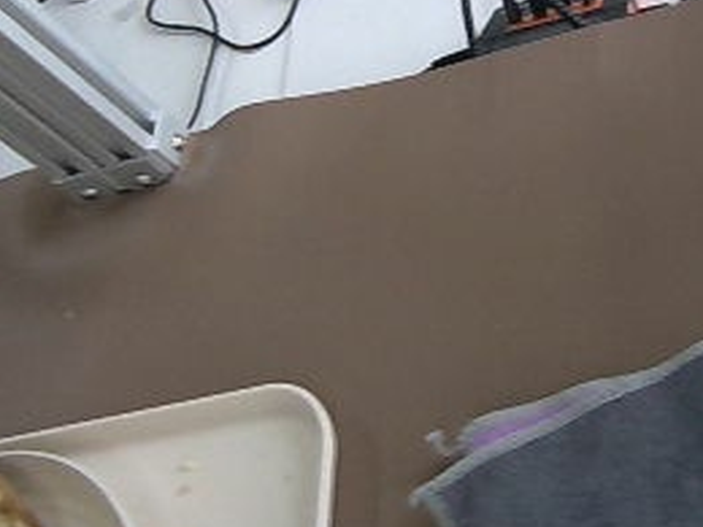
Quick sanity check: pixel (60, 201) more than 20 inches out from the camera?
Yep.
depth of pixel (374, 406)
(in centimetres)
Relative to the camera, pixel (374, 406) sits at a depth of 55.0 centimetres.
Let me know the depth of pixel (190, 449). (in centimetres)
The estimated depth of pixel (190, 449) from the camera is 58.8 centimetres.
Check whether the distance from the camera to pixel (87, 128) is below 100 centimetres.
Yep.
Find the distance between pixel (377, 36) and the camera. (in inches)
Looking through the camera, pixel (377, 36) is about 31.4 inches away.
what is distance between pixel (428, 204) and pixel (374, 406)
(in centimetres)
Straight-line distance, pixel (428, 204) to pixel (374, 406): 9.8 centimetres.
